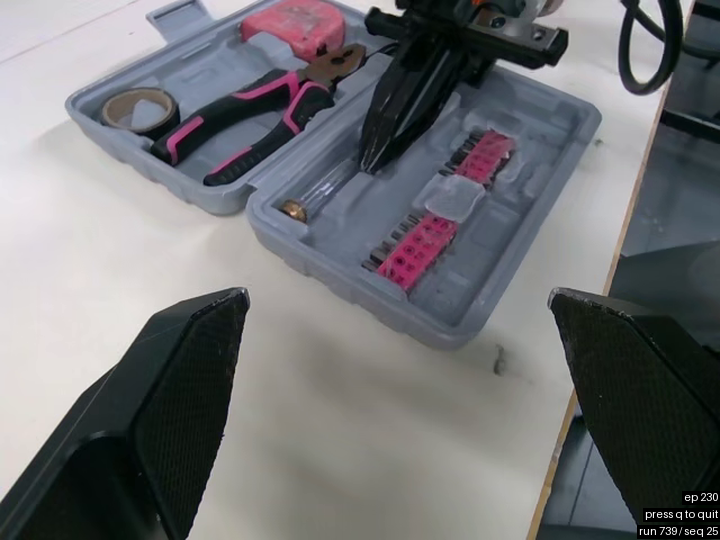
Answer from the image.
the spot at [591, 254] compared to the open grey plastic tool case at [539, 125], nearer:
spot at [591, 254]
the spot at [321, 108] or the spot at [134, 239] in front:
spot at [134, 239]
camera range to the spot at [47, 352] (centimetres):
17.3
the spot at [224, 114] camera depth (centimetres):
24.7
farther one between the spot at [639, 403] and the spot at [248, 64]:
spot at [248, 64]
